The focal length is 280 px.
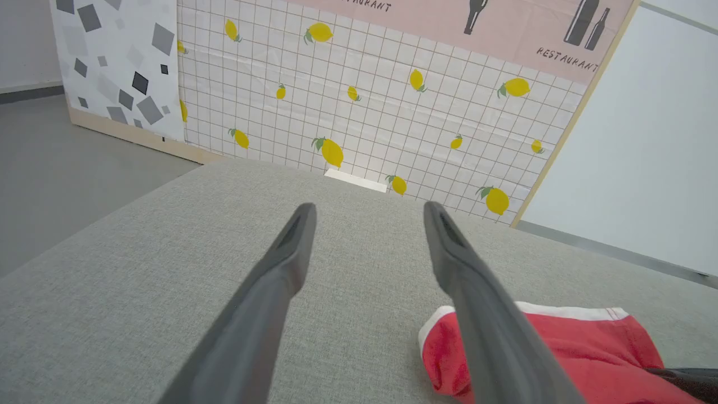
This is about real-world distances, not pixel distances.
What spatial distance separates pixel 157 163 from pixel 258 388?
1.25 m

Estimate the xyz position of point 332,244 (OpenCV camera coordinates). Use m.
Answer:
(-0.029, 0.046, 0.304)

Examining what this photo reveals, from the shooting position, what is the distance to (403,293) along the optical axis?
0.865 ft

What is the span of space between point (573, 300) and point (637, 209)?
1.05 m

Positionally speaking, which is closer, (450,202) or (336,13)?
(336,13)

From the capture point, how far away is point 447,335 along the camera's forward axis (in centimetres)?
18.8

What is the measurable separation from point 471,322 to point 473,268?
0.01 meters

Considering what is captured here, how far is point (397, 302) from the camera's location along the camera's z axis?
0.25m

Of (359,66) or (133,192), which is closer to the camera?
(359,66)

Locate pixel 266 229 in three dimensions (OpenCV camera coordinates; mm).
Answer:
(-103, 30, 306)

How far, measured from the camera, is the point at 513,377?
53 mm

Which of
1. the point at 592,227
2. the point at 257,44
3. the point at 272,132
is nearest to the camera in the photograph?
the point at 257,44

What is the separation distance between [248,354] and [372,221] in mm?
301

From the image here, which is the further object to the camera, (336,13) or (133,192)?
(133,192)

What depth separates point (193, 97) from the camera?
0.94 meters

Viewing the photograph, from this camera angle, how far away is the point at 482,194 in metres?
0.92

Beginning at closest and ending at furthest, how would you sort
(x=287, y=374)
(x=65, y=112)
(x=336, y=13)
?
1. (x=287, y=374)
2. (x=336, y=13)
3. (x=65, y=112)

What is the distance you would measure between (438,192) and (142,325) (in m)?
0.87

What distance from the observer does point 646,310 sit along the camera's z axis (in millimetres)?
322

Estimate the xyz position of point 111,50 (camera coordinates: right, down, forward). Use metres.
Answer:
(-0.883, -0.537, 0.911)

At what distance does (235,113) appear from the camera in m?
0.94

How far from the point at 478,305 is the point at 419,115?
83.7 cm

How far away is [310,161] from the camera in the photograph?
981mm
